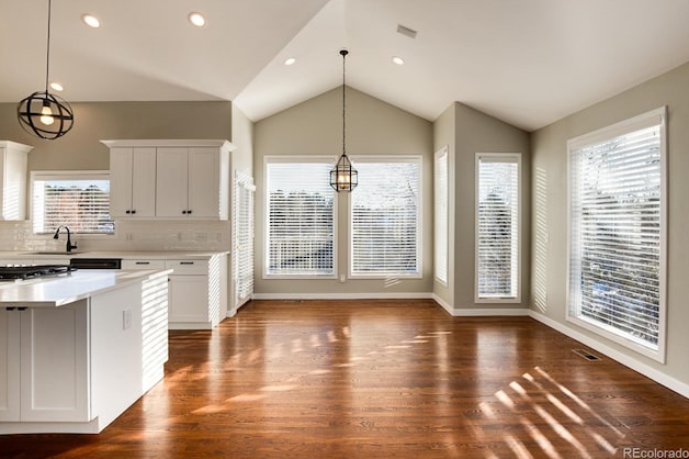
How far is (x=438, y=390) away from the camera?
3055 mm

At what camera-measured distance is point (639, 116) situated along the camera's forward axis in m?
3.49

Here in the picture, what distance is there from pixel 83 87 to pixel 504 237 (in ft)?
20.3

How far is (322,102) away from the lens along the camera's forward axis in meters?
6.65

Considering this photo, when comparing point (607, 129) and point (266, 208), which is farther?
point (266, 208)

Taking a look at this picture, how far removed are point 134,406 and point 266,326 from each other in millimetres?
2219

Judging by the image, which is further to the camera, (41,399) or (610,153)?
(610,153)

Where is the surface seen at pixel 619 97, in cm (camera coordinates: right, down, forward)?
(274, -132, 379)

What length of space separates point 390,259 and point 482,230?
1.78 meters

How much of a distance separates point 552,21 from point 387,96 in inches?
131

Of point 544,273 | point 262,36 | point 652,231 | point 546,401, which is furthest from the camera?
point 544,273

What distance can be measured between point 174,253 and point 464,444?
13.3 feet

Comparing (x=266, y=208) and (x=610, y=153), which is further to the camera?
(x=266, y=208)

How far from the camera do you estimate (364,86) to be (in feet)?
20.8

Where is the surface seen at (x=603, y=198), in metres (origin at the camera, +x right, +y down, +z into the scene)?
(2.77, -0.33, 4.05)

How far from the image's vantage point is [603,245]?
405 cm

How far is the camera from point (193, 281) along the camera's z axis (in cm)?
467

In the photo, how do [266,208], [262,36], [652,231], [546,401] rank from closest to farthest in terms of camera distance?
1. [546,401]
2. [652,231]
3. [262,36]
4. [266,208]

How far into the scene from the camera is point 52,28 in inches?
161

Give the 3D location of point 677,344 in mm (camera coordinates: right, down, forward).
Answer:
(2707, 932, 3091)

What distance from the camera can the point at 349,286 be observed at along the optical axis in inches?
264

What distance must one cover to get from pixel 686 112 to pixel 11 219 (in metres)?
7.70

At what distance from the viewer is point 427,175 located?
6.66 metres
